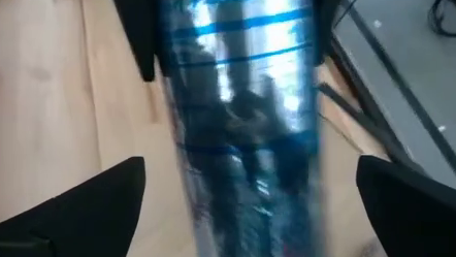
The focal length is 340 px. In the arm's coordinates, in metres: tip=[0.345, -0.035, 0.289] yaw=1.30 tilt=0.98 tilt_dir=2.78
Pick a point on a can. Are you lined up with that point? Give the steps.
Can: pixel (241, 119)
Where the gripper would land if lowered vertically: (255, 167)
Error right in the picture ≈ -0.007 m
Error up in the picture ≈ 0.006 m
Picture right, in the arm's axes = (cos(yaw), sin(yaw)) = (cos(1.30), sin(1.30)) = (0.267, 0.964)
Picture up, in the arm's axes = (-sin(yaw), cos(yaw)) = (-0.964, 0.267)
Move = error right · picture right + error up · picture up = -0.007 · (0.267, 0.964) + 0.006 · (-0.964, 0.267) = (-0.008, -0.005) m
New position = tip + move = (0.345, -0.035) + (-0.008, -0.005) = (0.337, -0.040) m
Distance to move = √((-0.008)² + (-0.005)²) = 0.009 m
Lined up (within 0.02 m)? 0.009 < 0.02, so yes
